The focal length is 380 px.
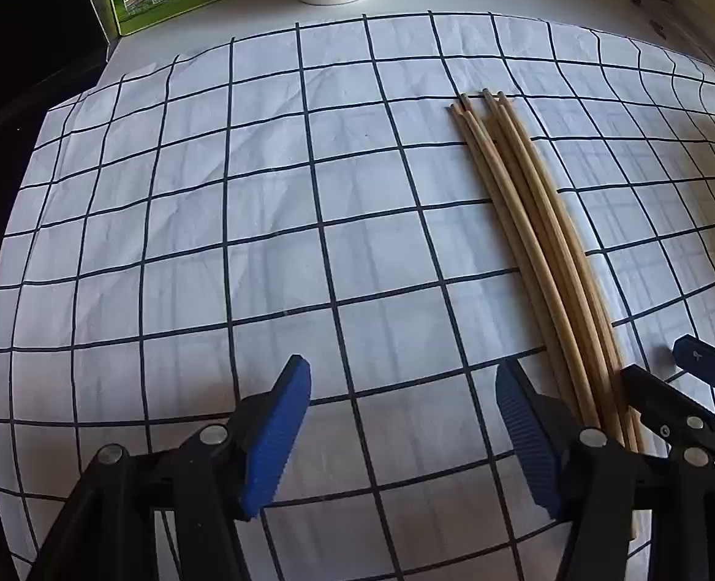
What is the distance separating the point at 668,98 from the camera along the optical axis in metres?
0.22

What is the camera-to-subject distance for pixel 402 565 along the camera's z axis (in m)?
0.12

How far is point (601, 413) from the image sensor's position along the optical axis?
0.13 meters

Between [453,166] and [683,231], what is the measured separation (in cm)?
16.0

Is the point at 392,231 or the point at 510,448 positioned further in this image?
the point at 392,231

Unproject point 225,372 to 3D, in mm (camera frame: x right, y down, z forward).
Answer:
(-57, 35, 151)

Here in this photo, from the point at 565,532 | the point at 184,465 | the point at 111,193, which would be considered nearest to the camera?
the point at 184,465

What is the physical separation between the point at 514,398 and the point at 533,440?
1.9 cm

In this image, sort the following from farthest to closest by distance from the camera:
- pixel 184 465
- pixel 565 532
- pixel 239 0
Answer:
pixel 239 0
pixel 565 532
pixel 184 465

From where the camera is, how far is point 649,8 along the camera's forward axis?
0.29m

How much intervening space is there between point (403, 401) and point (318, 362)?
38mm

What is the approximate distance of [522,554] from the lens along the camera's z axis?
0.384ft

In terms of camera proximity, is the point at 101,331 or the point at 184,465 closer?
the point at 184,465

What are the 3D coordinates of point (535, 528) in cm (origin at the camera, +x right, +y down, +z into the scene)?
(7.0, 10.1, 12.1)

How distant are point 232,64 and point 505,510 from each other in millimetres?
292

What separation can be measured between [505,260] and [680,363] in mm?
113

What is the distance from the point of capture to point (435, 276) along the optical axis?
16.3 cm

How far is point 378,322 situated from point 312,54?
180 millimetres

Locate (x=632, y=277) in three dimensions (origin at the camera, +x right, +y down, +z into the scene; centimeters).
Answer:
(14.5, -0.5, 16.1)

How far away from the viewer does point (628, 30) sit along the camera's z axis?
0.27 metres

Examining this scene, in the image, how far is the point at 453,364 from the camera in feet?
0.49

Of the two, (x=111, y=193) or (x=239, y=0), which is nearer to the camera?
(x=111, y=193)

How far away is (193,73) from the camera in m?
0.21
